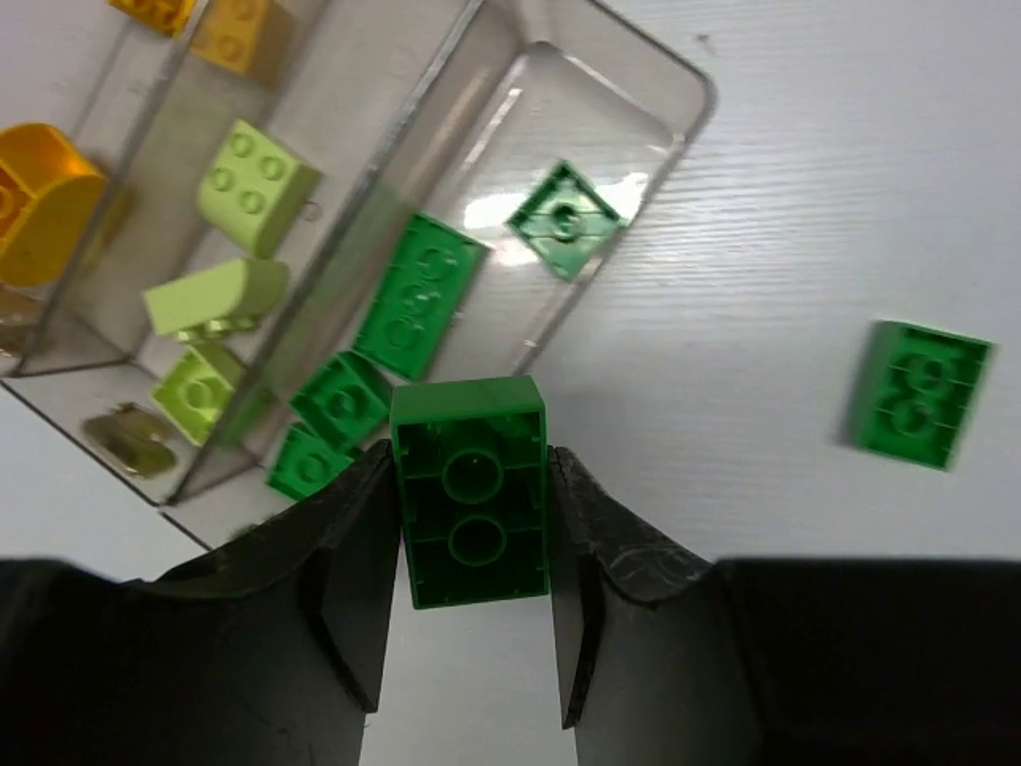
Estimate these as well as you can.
d(the dark green lego near (x=469, y=438), the green brick near (x=426, y=278)) (metres): 0.135
approx. length of the green brick near (x=426, y=278) (metres): 0.063
the green brick near (x=426, y=278) aperture needed (metres): 0.033
depth to the dark green lego near (x=469, y=438) (metres): 0.131
lens-to-green brick near (x=426, y=278) distance (metres): 0.252
